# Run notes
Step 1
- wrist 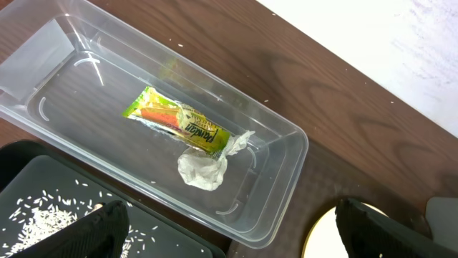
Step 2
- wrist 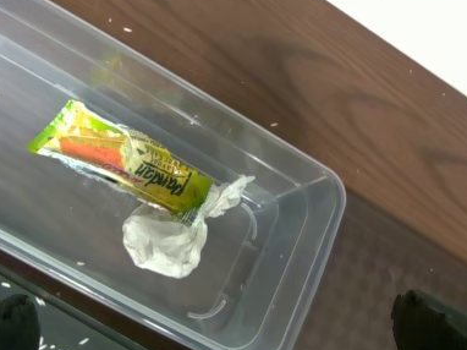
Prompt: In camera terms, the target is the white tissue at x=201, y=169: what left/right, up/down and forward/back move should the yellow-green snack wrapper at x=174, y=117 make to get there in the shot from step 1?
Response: right: 0.037m; down: 0.065m; back: 0.016m

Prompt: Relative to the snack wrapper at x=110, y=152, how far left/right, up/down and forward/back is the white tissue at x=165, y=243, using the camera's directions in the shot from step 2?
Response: right: 0.043m; down: 0.067m; back: 0.015m

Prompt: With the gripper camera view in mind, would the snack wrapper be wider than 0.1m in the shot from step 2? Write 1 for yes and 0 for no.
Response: 0

